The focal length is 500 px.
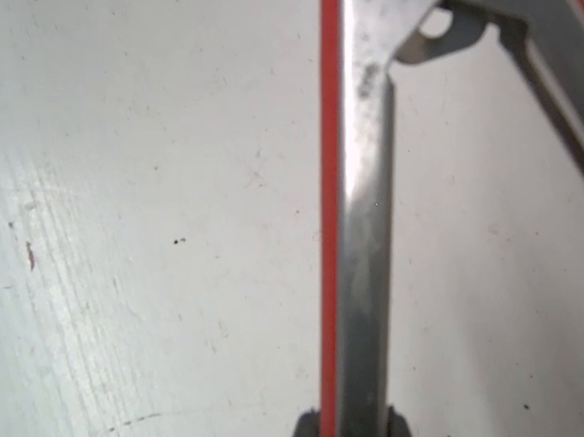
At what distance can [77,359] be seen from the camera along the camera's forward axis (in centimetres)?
20.3

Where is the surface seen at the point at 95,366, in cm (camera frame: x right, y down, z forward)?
(-7.1, 4.9, 20.3)

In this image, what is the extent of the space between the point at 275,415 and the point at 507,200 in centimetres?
12.1

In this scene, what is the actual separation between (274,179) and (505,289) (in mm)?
102

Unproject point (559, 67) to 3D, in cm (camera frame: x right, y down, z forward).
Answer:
(3.5, -1.8, 6.0)

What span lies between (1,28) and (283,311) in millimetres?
156

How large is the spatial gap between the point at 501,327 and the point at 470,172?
0.059 meters

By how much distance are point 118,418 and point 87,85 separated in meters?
0.120

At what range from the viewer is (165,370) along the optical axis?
0.662 ft

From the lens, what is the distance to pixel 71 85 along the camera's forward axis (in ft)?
0.690

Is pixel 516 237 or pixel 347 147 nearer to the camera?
pixel 347 147

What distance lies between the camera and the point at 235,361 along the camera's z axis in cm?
20.1

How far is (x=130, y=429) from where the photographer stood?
0.201 metres

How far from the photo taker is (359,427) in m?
0.075

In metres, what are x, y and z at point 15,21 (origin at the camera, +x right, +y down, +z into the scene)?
(-0.111, -0.076, 0.213)

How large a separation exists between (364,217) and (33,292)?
0.175 metres

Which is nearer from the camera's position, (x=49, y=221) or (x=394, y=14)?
(x=394, y=14)

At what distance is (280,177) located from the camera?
20.5 centimetres

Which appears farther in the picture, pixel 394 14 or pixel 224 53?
pixel 224 53

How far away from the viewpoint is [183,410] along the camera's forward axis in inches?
7.90

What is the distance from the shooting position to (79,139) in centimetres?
20.9
